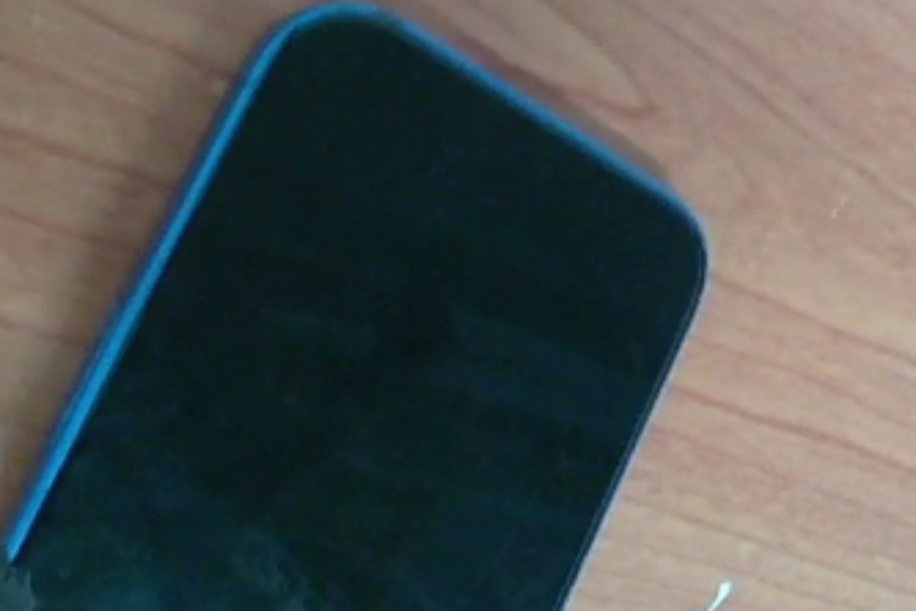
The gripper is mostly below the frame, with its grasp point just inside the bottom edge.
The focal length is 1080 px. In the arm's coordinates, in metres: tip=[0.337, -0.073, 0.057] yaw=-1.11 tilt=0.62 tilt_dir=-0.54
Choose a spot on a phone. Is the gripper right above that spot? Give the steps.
Phone: at (367, 389)
Where the gripper would land: (364, 469)
Error right in the image ≈ 0.001 m
Error up in the image ≈ 0.011 m
Image right, in the arm's axes = (cos(yaw), sin(yaw)) = (cos(-1.11), sin(-1.11)) = (0.445, -0.896)
Image up, in the arm's axes = (-sin(yaw), cos(yaw)) = (0.896, 0.445)
Move = error right × image right + error up × image up = 0.001 × (0.445, -0.896) + 0.011 × (0.896, 0.445) = (0.010, 0.004) m
New position = tip + move = (0.337, -0.073) + (0.010, 0.004) = (0.347, -0.069) m
Length of the move = √(0.010² + 0.004²) = 0.011 m
Lined up (within 0.02 m)? 0.011 < 0.02, so yes
